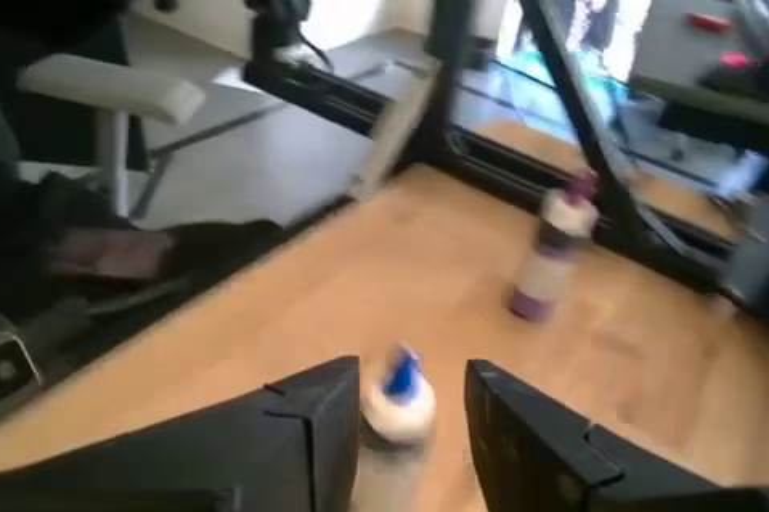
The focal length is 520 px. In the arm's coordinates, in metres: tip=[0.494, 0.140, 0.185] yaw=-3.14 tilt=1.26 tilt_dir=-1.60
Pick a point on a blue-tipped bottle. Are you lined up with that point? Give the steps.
Blue-tipped bottle: pixel (389, 437)
Spot straight below the gripper: below the picture
Offset right in the picture: about 0.009 m
Offset up in the picture: about 0.057 m
Picture right, in the arm's axes = (cos(yaw), sin(yaw)) = (cos(-3.14), sin(-3.14)) = (-1.000, -0.002)
Picture up, in the arm's axes = (-sin(yaw), cos(yaw)) = (0.002, -1.000)
Move = offset right * picture right + offset up * picture up = 0.009 * (-1.000, -0.002) + 0.057 * (0.002, -1.000) = (-0.009, -0.057) m
Goal = tip + move = (0.494, 0.140) + (-0.009, -0.057) = (0.485, 0.083) m
Length of the move = sqrt((-0.009)^2 + (-0.057)^2) = 0.058 m
Lined up (within 0.02 m)? 0.058 >= 0.02, so no
